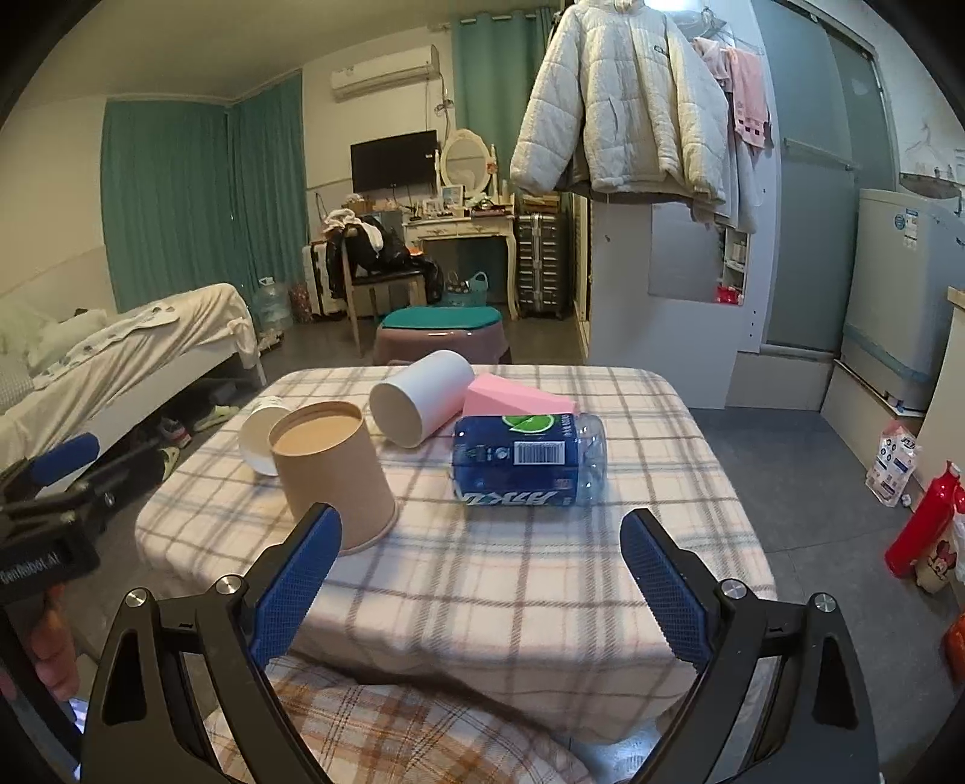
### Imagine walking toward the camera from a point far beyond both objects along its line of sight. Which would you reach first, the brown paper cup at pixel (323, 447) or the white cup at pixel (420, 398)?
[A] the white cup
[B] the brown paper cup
A

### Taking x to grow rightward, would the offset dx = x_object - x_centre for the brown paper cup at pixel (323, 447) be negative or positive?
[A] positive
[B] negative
B

